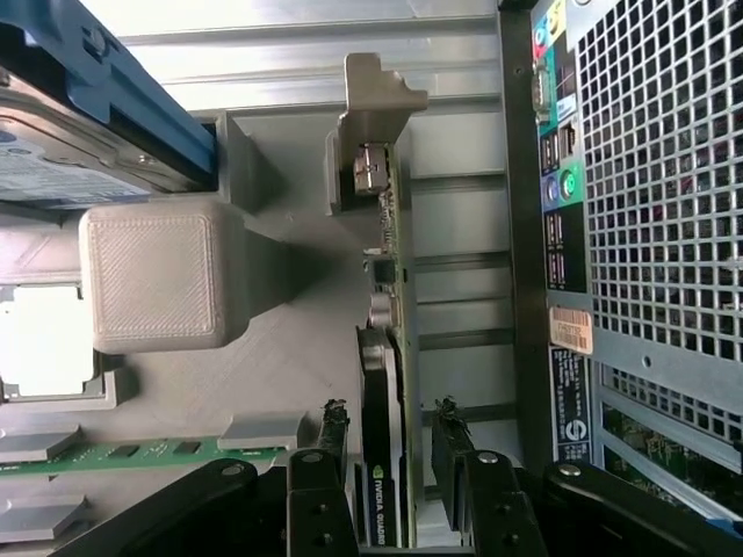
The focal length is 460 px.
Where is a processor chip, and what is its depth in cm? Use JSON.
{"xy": [41, 337], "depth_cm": 20.6}
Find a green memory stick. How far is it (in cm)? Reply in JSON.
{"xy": [117, 455], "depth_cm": 20.8}
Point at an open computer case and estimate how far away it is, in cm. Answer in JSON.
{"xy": [650, 174], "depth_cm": 14.0}
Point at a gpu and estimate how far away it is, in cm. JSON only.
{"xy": [381, 371], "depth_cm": 15.3}
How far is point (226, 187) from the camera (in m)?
0.185
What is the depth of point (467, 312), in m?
0.235
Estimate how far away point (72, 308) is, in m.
0.207
